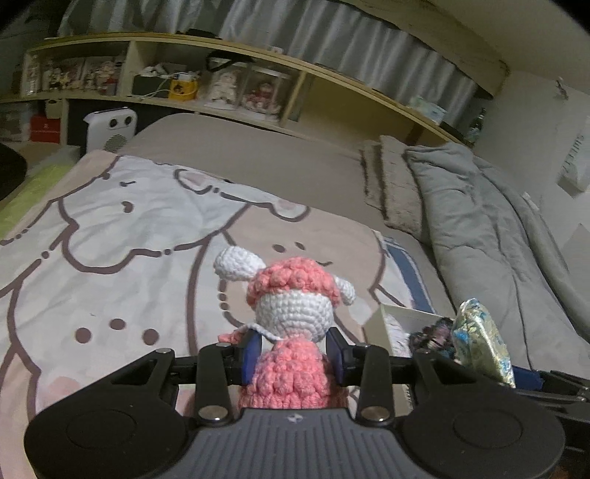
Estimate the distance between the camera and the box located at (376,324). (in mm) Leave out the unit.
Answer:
372
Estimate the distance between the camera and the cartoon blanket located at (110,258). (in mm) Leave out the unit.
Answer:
313
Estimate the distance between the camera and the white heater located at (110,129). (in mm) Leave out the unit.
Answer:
731
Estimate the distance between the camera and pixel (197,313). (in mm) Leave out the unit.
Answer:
317
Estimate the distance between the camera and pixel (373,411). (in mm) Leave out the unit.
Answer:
61
